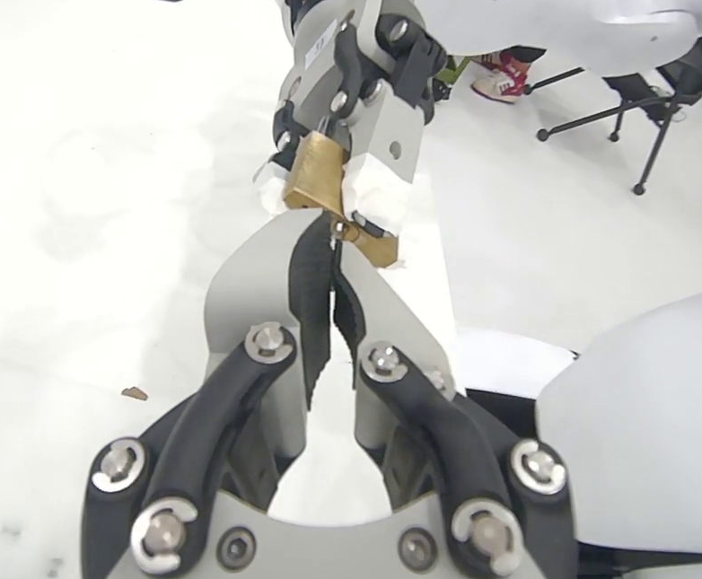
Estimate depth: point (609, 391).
Roughly 36.4 cm
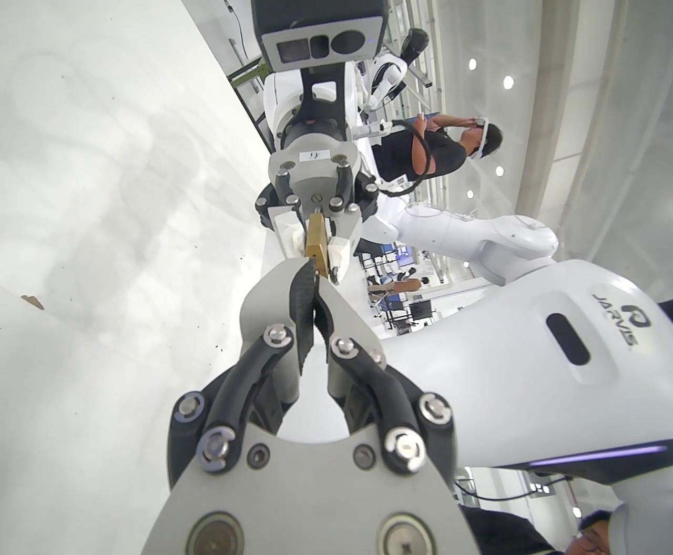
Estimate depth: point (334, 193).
Roughly 18.3 cm
